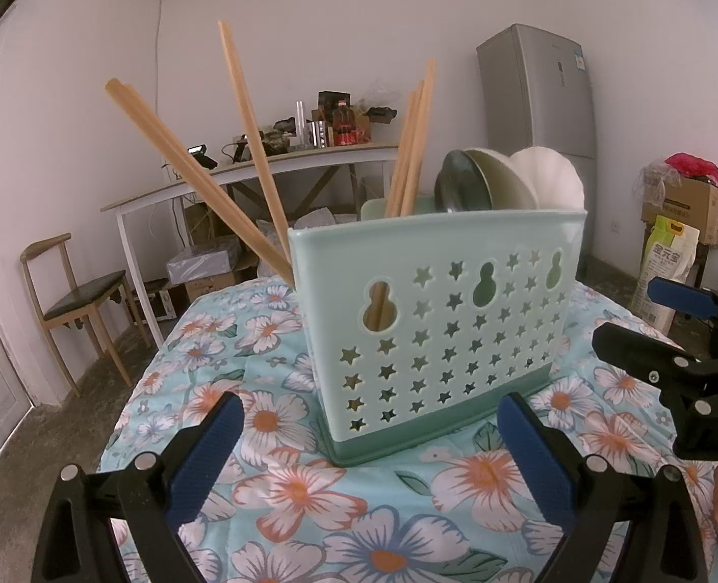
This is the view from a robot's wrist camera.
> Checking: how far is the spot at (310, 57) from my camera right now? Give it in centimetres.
About 179.3 cm
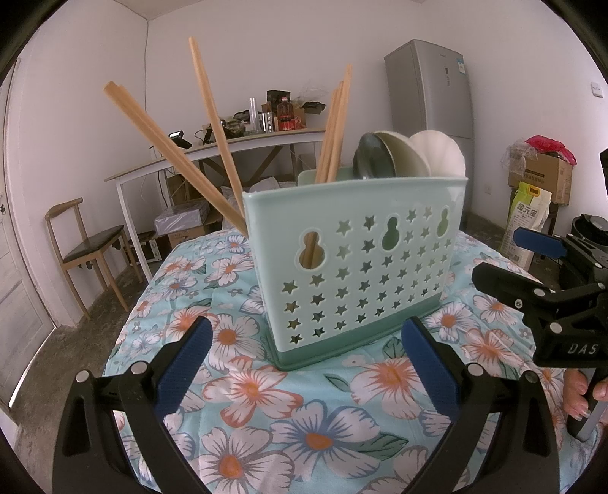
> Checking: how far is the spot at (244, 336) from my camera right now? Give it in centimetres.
About 19.5 cm
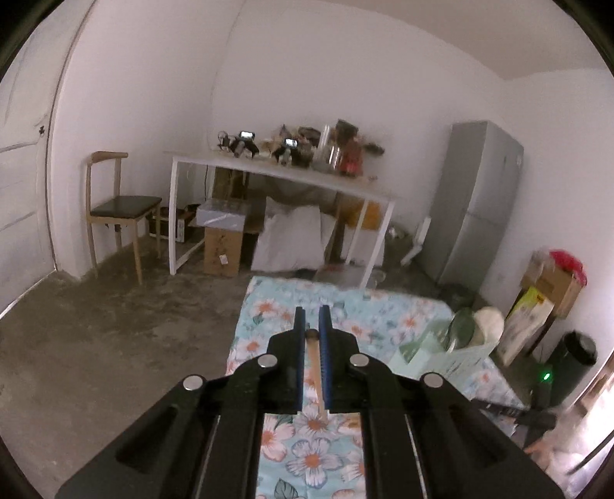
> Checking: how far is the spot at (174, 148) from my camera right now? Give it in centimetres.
About 179.4 cm
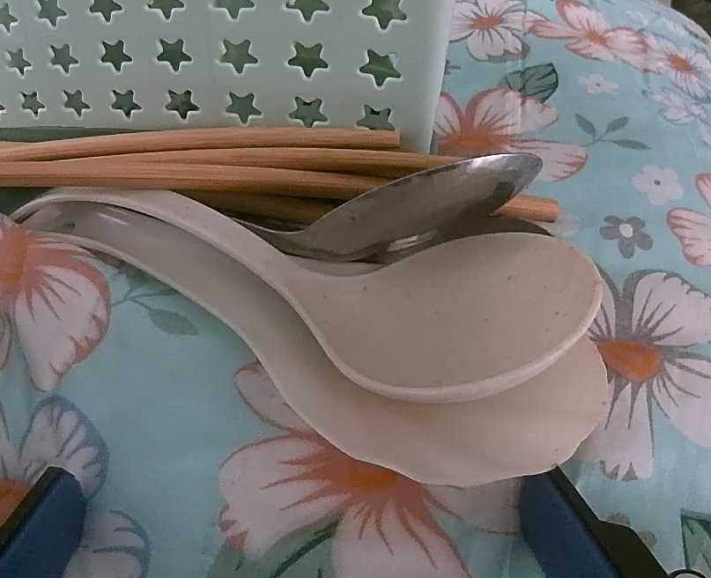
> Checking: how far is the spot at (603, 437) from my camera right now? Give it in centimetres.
About 10.1 cm
